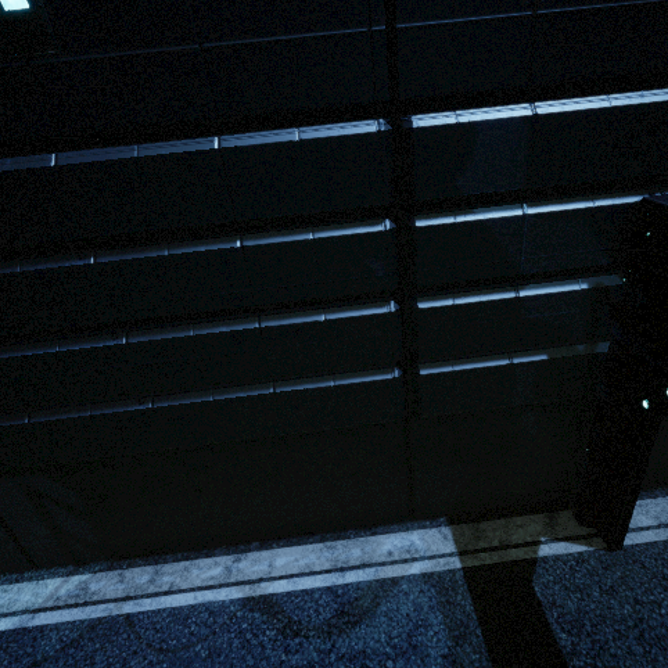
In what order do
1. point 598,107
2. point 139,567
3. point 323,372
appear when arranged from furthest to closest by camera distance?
point 139,567
point 323,372
point 598,107

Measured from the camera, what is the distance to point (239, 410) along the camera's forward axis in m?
5.66

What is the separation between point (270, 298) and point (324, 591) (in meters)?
4.34

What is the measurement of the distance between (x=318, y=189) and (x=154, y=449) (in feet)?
13.0

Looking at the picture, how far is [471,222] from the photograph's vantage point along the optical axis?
15.1ft

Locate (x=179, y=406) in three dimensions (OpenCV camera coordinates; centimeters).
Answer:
(-189, 89, 559)

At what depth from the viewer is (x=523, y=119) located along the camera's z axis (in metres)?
4.13

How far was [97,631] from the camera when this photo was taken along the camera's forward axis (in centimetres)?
632

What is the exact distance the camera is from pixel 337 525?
710cm

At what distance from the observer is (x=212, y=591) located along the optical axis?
6595mm

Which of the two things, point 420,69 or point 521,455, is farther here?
point 521,455

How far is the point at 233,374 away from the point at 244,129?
2.71m

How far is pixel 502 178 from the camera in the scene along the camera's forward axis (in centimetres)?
439

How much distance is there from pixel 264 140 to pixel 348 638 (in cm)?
603

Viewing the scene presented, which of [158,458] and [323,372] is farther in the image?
[158,458]

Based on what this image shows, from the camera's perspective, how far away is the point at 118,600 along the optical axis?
667 cm

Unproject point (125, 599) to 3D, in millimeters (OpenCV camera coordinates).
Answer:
(-3042, 3889, 6677)

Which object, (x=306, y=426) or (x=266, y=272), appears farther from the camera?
(x=306, y=426)

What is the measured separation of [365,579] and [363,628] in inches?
25.9

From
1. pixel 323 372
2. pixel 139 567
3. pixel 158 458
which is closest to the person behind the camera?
pixel 323 372

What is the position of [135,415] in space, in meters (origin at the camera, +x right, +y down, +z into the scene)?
(-2.44, 1.00, 5.63)

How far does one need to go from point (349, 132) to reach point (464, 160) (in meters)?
1.16

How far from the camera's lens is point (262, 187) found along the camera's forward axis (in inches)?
172
